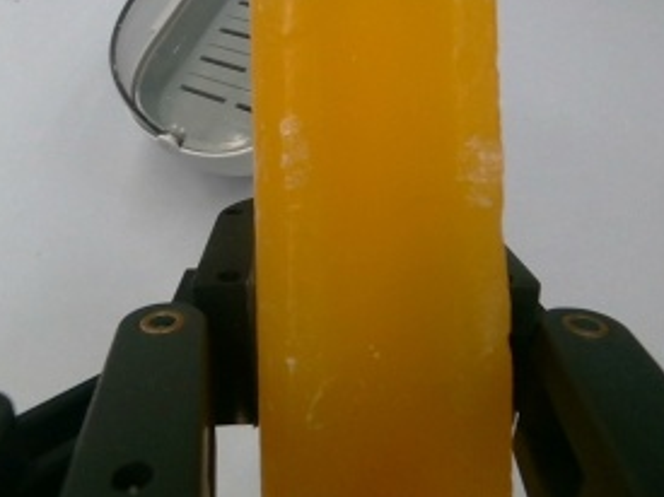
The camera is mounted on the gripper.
proximity winner the surface at 616,355 vs the surface at 199,49: the surface at 616,355
depth to the surface at 650,1: 269 millimeters
measured depth of the surface at 83,3: 272 millimeters
